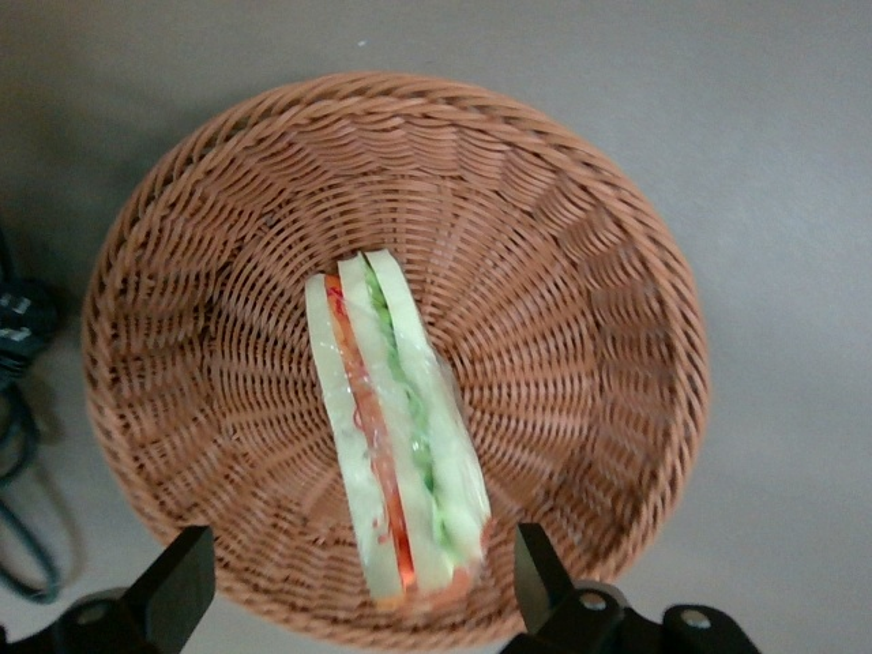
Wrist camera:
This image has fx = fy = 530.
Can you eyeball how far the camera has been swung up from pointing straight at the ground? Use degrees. 16 deg
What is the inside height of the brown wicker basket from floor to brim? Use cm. 4.5cm
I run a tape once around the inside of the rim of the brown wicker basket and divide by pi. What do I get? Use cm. 26.6cm
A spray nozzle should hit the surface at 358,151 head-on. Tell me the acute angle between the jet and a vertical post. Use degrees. 59 deg
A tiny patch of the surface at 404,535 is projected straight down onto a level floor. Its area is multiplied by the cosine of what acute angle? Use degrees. 16 deg
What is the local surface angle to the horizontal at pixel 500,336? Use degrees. 7 deg
